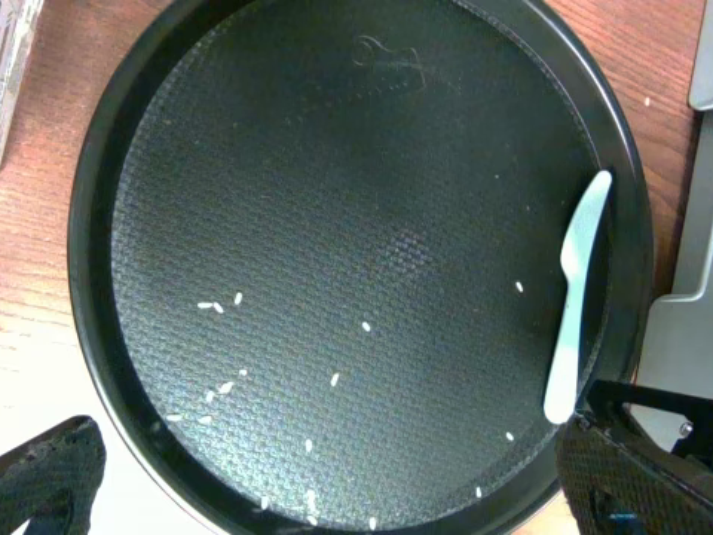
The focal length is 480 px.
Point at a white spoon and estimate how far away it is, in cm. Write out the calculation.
Position in the image: (584, 225)
Endpoints: (552, 422), (592, 180)
Apparent span = sqrt((592 - 552)^2 + (422 - 180)^2) = 245 px
Actual span ≈ 16.9 cm
Depth = focal length * actual span / apparent span = 480 * 16.9 / 245 = 33.1 cm
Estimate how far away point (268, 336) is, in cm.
26.0
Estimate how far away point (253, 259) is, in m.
0.258
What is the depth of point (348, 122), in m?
0.277
